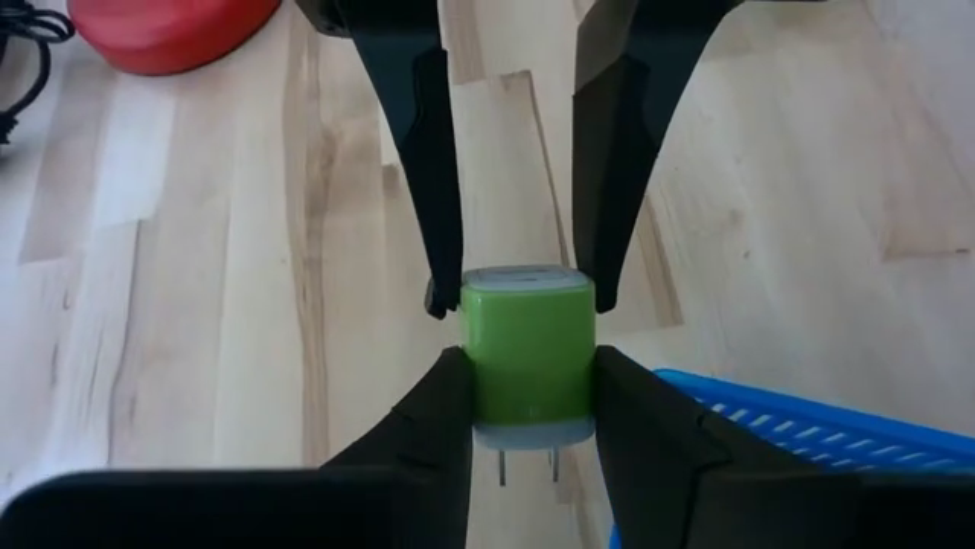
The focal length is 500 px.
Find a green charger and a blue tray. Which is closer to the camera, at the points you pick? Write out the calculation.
Green charger: at (526, 304), depth ~ 9.6 cm
Blue tray: at (850, 441), depth ~ 14.6 cm
Compare the depths: 9.6 < 14.6
Answer: green charger
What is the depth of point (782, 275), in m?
0.21
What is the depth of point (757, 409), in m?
0.15
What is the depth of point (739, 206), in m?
0.23
